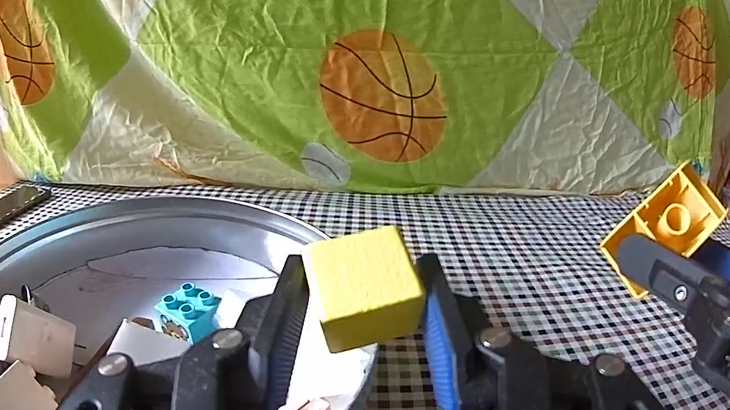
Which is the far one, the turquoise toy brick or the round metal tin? Between the turquoise toy brick and the round metal tin, the one lying at greater depth is the round metal tin.
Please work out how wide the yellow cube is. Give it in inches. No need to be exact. The yellow cube is approximately 1 inch in width.
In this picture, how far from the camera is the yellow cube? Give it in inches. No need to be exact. The yellow cube is at a depth of 4 inches.
